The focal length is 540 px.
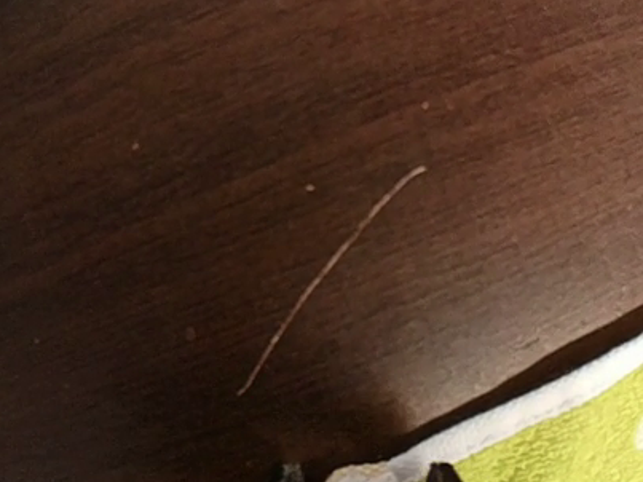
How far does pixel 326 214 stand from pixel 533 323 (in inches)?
1.91

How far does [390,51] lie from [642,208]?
0.221ft

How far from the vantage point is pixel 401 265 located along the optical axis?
10.0 cm

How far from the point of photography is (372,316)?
10.0 cm

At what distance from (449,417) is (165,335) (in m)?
0.058

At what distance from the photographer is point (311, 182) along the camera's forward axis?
0.097m

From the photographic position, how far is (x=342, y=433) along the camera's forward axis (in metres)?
0.100

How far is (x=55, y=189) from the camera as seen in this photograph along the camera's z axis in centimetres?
9.1

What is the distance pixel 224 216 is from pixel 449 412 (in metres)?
0.059

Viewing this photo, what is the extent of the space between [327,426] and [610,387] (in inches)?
2.51

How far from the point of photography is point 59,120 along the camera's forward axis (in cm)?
9.1

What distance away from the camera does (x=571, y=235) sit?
0.105 meters

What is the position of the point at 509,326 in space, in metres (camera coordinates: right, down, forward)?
(0.038, 0.018, 0.104)

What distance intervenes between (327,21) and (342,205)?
35mm

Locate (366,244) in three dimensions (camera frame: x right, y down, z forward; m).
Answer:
(0.008, 0.001, 0.099)

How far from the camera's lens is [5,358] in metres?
0.091

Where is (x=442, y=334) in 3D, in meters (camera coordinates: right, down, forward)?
(0.023, 0.018, 0.102)

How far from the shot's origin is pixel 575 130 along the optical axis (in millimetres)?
104
